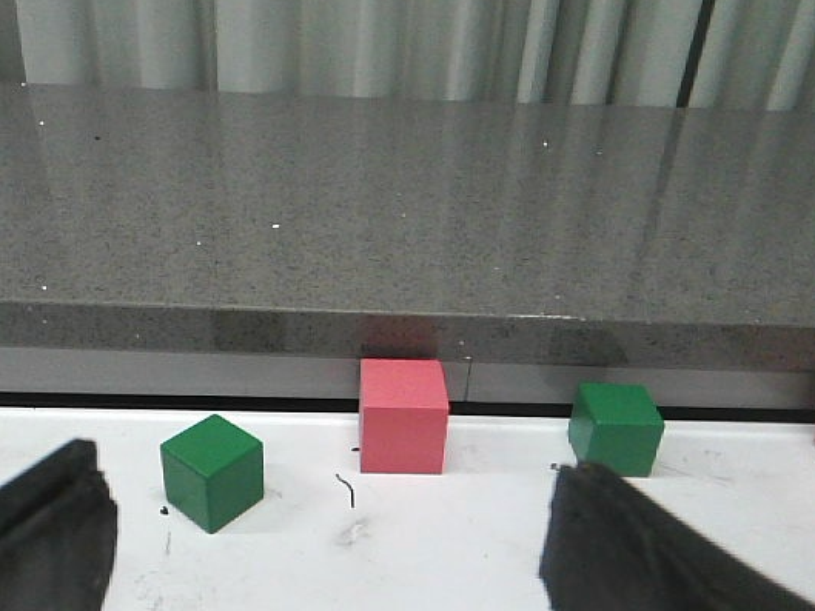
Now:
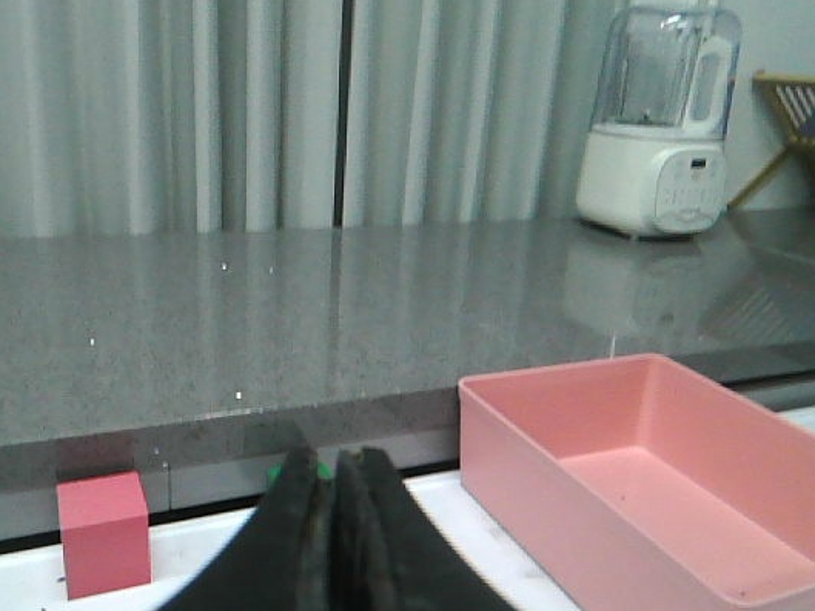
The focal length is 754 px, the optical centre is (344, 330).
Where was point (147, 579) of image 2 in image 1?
[438, 470]
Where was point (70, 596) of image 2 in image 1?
[362, 468]
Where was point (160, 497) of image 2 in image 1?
[458, 388]
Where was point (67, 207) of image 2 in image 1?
[386, 66]
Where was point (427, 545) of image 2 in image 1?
on the gripper
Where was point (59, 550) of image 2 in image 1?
[354, 420]
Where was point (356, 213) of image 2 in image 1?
[709, 92]
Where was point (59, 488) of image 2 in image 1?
[363, 363]
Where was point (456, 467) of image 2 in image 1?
[813, 421]
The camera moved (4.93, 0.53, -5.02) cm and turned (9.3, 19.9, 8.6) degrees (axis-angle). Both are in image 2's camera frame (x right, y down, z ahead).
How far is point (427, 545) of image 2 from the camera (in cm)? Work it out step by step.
Match in image 1: it moves with the camera, so can't triangulate
Estimated depth ≈ 8.9 cm
